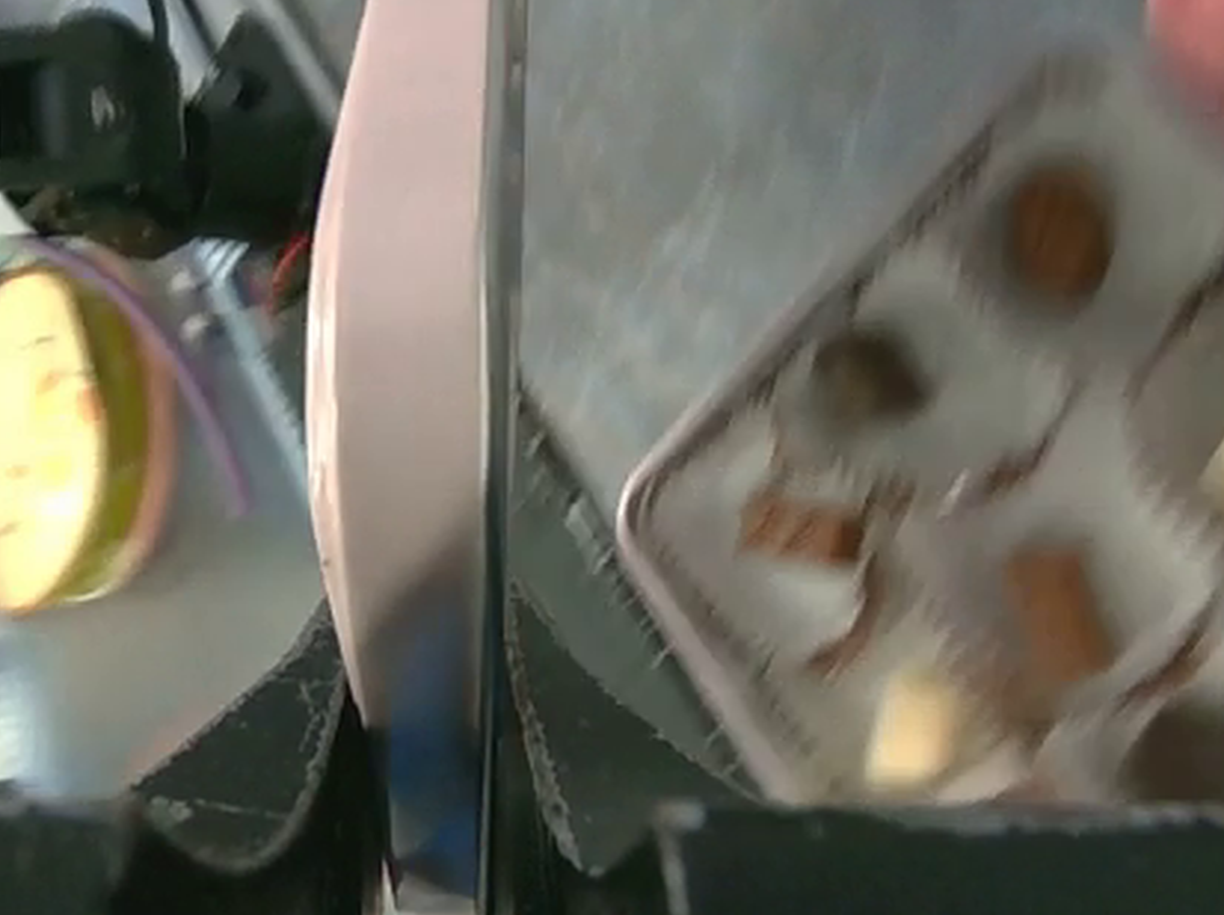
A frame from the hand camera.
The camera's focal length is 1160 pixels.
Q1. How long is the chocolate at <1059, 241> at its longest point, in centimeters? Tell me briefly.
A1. 3.6 centimetres.

